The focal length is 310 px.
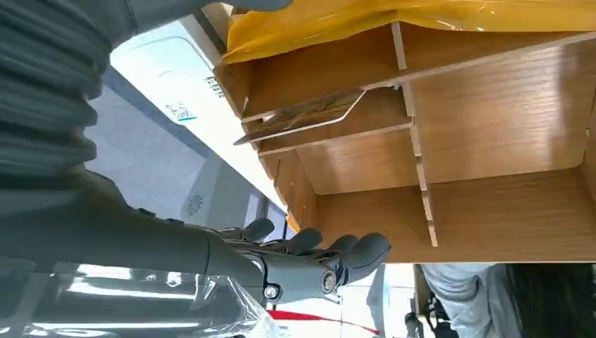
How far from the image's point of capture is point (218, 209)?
1183mm

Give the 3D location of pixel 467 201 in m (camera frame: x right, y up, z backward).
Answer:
(0.125, -0.022, -0.223)

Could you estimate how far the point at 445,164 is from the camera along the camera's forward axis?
225 millimetres

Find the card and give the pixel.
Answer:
(303, 116)

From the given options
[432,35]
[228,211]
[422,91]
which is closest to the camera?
[432,35]

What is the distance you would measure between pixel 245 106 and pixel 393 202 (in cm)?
13.9

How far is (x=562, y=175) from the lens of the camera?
204mm

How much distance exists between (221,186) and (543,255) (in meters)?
1.140

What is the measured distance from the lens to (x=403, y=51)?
0.144 m

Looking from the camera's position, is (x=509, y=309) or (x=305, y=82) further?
(x=509, y=309)

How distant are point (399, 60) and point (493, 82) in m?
0.075

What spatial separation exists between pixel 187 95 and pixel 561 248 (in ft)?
0.937

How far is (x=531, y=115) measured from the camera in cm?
18.8

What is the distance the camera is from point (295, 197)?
0.797 ft

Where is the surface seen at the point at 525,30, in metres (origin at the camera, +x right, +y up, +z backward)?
(0.096, 0.059, -0.127)

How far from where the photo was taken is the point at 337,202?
26.8 cm

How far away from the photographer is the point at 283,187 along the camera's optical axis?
0.228m

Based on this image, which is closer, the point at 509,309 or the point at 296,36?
the point at 296,36
